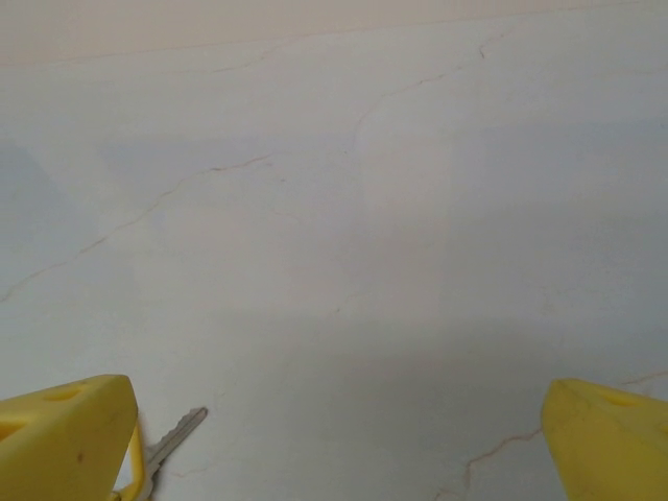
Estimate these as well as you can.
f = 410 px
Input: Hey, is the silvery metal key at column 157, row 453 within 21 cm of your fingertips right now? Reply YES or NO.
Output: YES
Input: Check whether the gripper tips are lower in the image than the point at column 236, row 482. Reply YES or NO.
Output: NO
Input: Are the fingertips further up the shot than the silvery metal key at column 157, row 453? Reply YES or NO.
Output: YES
